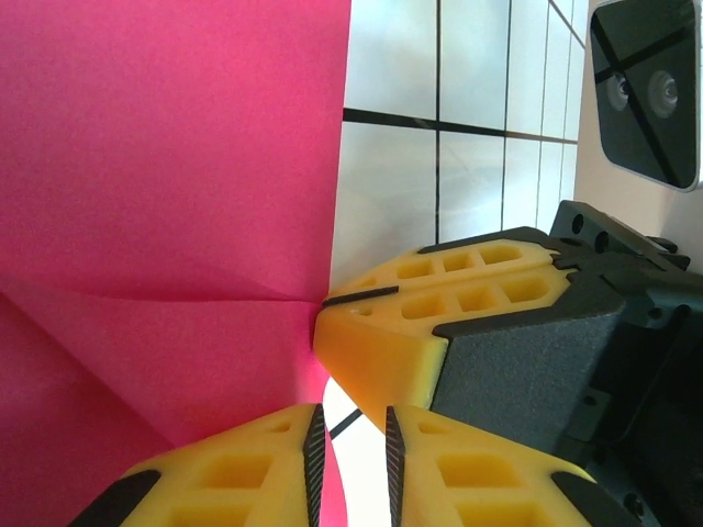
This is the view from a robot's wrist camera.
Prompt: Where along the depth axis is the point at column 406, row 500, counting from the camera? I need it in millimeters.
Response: around 69 millimeters

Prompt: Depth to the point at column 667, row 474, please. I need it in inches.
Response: around 3.6 inches

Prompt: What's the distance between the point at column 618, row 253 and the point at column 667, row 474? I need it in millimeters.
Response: around 56 millimeters

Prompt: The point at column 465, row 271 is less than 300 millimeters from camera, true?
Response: yes

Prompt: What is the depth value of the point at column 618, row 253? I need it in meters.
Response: around 0.119 meters

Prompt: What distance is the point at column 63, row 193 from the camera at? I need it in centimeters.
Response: around 7.0 centimeters

